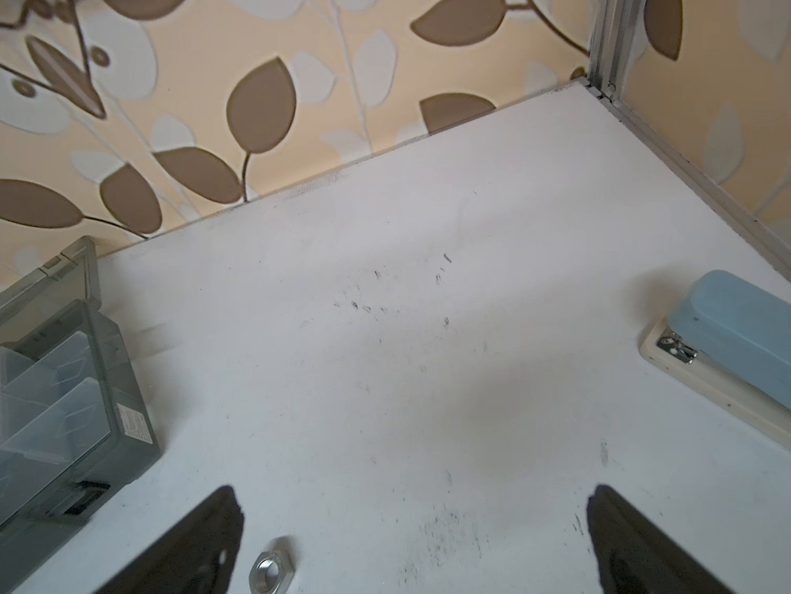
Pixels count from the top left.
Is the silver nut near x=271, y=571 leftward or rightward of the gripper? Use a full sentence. Relative to my fingers, the silver nut near x=271, y=571 is on my left.
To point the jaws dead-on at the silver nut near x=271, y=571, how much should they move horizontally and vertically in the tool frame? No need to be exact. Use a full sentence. The alignment correction needed for the silver nut near x=271, y=571 in gripper coordinates is 4 in left and 6 in down.
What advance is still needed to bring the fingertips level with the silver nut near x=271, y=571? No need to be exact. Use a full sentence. Along where the gripper points, the separation between its tips and the silver nut near x=271, y=571 is 3 in.
